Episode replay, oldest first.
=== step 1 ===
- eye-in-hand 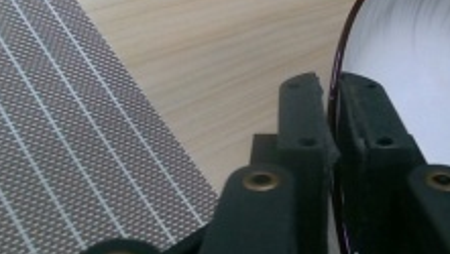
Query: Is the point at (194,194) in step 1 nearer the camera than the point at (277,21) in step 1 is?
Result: yep
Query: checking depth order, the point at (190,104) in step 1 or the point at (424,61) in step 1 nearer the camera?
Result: The point at (424,61) in step 1, I think.
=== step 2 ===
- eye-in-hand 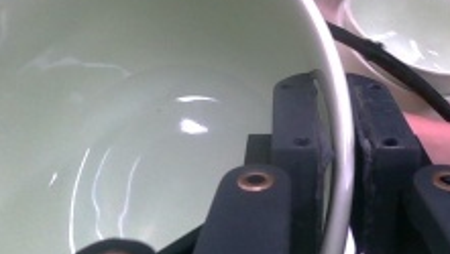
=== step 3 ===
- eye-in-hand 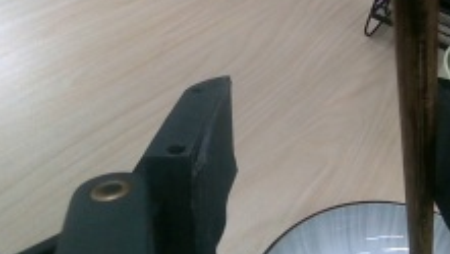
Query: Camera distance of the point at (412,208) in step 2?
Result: Somewhere near 69 mm.
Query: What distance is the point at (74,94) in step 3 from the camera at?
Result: The depth is 344 mm.
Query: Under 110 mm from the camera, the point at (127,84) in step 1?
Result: nope
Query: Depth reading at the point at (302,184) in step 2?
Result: I'd say 78 mm.
